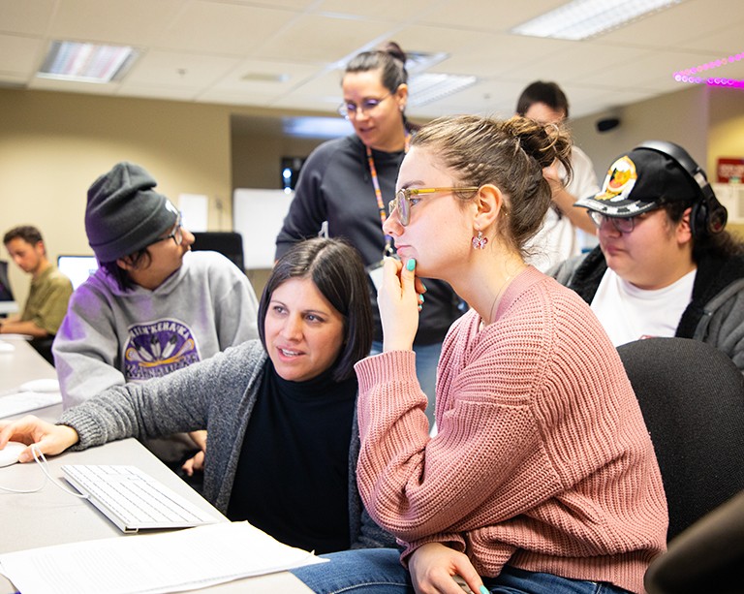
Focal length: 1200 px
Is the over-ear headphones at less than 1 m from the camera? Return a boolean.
False

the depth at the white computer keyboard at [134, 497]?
About 1.88 m.

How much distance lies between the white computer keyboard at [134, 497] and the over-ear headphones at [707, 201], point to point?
About 1.31 m.

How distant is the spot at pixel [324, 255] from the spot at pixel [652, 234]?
About 0.69 m.

